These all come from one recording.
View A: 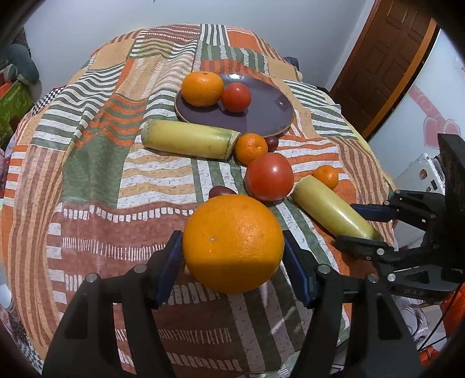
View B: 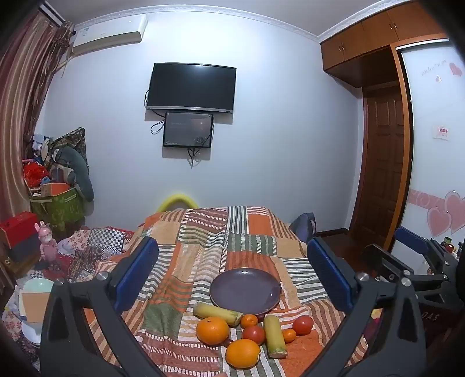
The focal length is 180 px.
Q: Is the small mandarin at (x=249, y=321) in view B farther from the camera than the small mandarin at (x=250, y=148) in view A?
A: Yep.
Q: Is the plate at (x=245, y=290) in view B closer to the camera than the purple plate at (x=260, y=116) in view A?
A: Nope.
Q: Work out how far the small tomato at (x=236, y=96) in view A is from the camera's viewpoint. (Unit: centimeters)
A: 23.7 cm.
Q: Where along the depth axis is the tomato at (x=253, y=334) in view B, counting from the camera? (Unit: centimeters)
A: 25.3 cm.
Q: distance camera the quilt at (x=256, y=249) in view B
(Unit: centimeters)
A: 65.2 cm.
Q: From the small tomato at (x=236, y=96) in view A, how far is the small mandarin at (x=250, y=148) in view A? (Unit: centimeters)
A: 10.4 cm.
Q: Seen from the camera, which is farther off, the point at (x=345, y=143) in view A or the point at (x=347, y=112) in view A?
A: The point at (x=347, y=112) in view A.
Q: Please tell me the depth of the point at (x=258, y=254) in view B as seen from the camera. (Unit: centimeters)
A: 63.8 cm.
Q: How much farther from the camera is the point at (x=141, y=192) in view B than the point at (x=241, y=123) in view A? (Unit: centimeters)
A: 116.3 cm.
